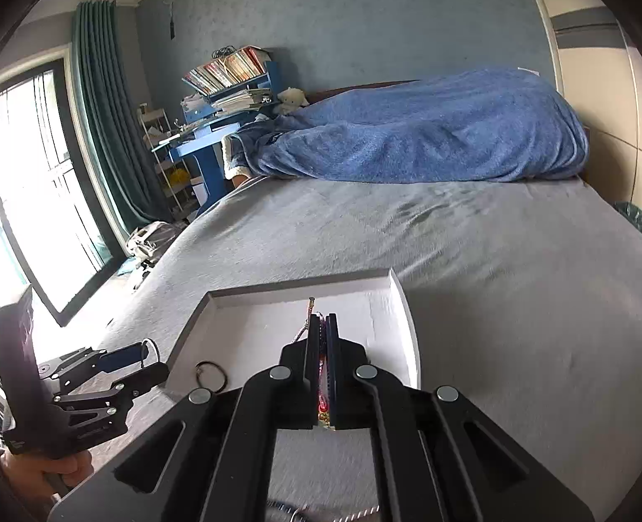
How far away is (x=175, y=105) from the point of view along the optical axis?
157.1 cm

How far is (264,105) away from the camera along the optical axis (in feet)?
3.941

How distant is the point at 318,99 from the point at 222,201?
102.8 centimetres

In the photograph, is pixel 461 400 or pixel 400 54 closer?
pixel 461 400

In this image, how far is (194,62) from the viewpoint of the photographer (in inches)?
52.49

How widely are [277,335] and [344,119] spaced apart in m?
0.943

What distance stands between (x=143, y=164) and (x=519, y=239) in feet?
7.478

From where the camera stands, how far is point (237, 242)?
1.931 feet

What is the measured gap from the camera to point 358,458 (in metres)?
0.177

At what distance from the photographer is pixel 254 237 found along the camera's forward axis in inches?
23.42

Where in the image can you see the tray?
[401,316]

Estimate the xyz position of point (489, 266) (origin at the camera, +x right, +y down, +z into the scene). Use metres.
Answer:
(0.268, 0.008, 0.343)

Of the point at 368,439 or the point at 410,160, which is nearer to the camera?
the point at 368,439

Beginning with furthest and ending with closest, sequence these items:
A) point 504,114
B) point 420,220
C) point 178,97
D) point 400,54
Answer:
point 178,97 > point 400,54 > point 504,114 > point 420,220

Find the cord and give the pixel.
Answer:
(323, 405)

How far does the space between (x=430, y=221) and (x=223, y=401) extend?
1.664 ft

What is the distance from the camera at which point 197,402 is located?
0.205ft

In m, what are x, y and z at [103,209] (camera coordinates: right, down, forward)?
(-1.713, -0.408, 1.434)

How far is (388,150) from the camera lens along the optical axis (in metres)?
0.753
